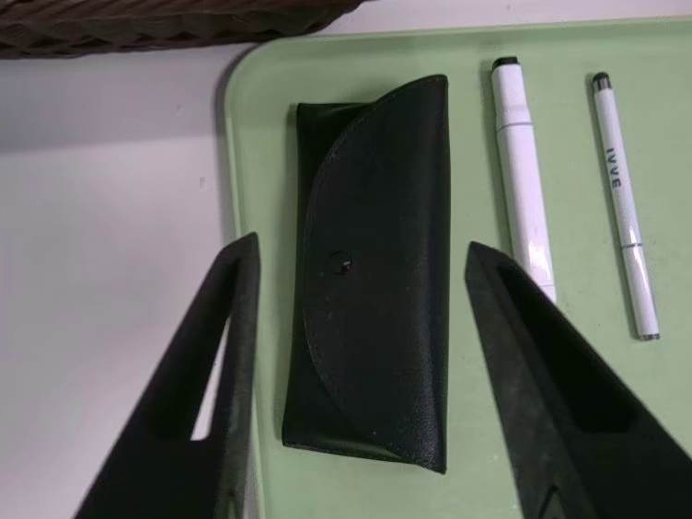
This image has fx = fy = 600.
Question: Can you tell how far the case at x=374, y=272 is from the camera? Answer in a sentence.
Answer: The range from the camera to the case at x=374, y=272 is 25.2 cm.

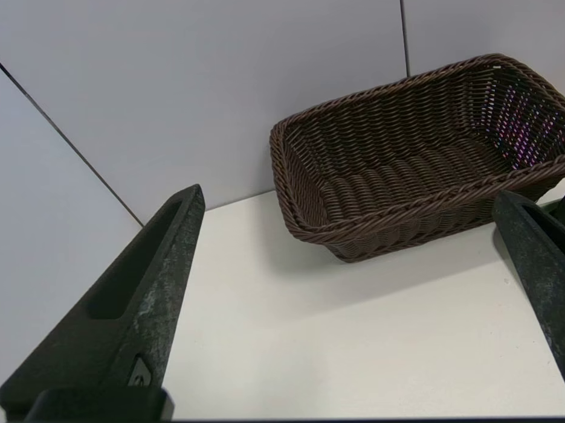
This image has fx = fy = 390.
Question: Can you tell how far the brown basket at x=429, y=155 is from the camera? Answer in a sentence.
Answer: The range from the camera to the brown basket at x=429, y=155 is 49.0 cm.

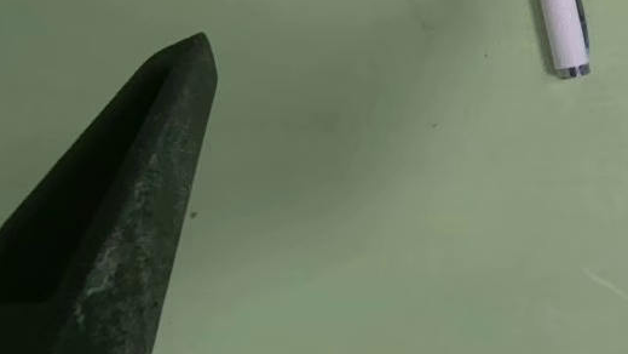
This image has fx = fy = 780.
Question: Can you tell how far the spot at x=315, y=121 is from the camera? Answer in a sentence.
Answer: The range from the camera to the spot at x=315, y=121 is 21.2 cm.

